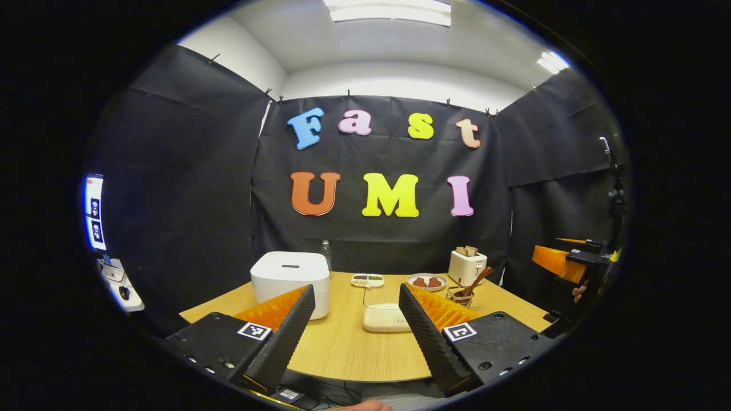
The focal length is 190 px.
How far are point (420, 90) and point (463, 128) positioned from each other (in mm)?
555

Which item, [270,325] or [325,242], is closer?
[270,325]

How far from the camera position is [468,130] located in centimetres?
104.1

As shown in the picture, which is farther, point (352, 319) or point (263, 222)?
point (263, 222)

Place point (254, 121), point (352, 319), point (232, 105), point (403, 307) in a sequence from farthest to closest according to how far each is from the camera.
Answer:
point (254, 121)
point (232, 105)
point (352, 319)
point (403, 307)

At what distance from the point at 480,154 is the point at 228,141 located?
5.150ft

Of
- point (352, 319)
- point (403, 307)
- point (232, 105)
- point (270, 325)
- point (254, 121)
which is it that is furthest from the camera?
point (254, 121)

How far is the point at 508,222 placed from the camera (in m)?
0.925

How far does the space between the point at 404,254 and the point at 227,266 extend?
1028mm

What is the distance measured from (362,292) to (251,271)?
0.442 metres

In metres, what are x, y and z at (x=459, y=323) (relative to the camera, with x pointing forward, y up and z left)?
(0.073, -0.073, -0.052)

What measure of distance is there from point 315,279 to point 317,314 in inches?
5.06

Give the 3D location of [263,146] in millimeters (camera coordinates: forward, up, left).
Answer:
(1031, 476, 693)

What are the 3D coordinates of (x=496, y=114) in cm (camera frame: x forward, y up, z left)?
(101.5, 87.8, -107.3)

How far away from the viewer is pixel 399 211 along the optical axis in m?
1.048

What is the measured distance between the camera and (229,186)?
2.660ft

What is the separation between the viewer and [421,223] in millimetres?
1026

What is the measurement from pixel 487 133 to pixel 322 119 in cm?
118.8

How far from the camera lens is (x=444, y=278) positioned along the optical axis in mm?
732

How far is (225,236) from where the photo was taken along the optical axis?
77.0cm

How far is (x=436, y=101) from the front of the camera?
3.796 ft

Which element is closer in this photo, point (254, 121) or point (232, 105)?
point (232, 105)

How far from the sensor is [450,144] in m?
1.042
